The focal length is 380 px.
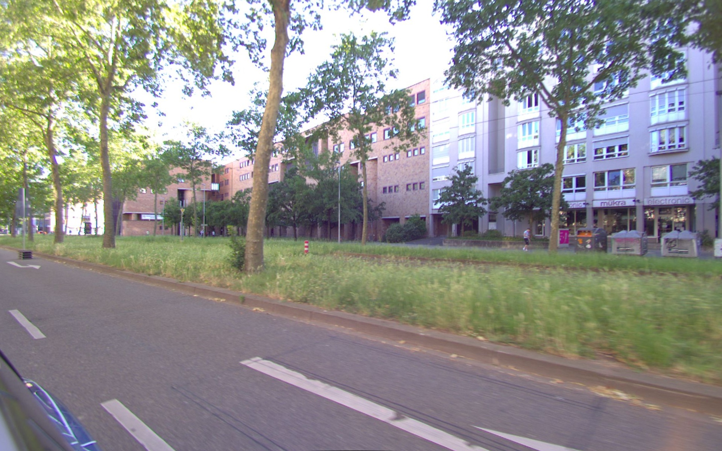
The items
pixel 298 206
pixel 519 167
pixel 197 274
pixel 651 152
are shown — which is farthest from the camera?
pixel 298 206

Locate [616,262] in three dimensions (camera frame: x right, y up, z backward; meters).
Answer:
(8.65, -1.24, -12.45)

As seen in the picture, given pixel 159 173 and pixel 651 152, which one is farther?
pixel 159 173

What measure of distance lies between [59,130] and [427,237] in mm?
38203

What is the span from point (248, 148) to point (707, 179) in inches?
1246

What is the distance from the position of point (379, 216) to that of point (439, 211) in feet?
26.6

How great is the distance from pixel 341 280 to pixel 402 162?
146ft

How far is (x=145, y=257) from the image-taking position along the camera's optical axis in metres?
13.1

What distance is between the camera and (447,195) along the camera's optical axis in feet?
128

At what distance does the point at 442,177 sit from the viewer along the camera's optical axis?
4574 cm

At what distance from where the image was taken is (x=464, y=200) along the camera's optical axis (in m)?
38.6

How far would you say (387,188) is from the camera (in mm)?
53461

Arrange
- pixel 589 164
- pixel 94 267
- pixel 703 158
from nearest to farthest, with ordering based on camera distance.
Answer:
pixel 94 267
pixel 703 158
pixel 589 164

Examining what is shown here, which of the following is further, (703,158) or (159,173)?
(159,173)

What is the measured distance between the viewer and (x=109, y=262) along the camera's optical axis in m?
13.9

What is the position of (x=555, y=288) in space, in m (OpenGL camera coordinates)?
(3.22, -1.02, -6.05)

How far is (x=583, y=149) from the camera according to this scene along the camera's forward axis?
33419 millimetres

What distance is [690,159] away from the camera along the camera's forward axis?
89.4 ft

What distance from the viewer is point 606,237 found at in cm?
2355

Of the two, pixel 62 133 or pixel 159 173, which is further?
pixel 159 173

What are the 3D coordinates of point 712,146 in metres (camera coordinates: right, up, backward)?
(25.11, 5.35, -26.43)

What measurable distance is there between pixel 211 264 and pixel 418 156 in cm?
4009

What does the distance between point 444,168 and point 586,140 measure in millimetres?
15786
